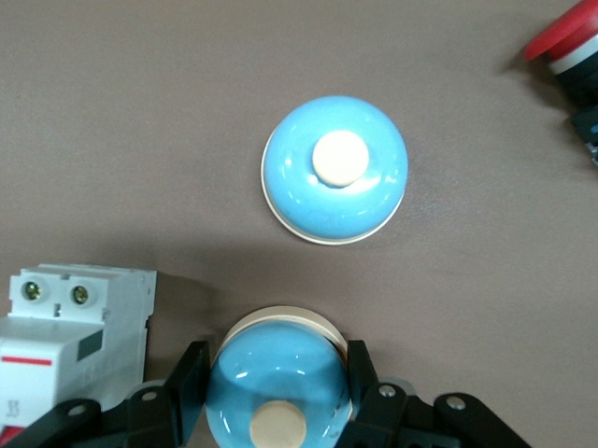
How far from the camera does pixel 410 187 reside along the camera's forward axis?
0.540ft

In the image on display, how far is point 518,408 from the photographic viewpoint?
0.164m

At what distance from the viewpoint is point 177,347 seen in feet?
0.536

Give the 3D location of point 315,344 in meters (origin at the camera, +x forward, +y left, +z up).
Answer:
(0.139, -0.006, -0.046)

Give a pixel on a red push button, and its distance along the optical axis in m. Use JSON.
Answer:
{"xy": [570, 48], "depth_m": 0.140}

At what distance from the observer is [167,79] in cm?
16.5

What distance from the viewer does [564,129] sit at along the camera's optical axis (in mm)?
164

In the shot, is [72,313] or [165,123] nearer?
[72,313]

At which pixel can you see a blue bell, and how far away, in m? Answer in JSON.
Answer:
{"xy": [277, 397], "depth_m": 0.130}

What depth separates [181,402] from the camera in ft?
0.390

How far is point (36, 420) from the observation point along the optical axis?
0.329ft

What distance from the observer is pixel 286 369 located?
0.132m

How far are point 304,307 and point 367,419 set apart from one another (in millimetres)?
72

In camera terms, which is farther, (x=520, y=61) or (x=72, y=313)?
(x=520, y=61)

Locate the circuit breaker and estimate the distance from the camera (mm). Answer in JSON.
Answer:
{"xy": [65, 327], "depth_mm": 116}

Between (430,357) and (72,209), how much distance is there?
0.177 metres

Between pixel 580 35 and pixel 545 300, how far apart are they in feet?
0.361

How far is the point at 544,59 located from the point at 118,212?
0.204 metres

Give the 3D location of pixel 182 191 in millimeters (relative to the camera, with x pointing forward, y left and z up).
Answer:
(164, 54, 15)
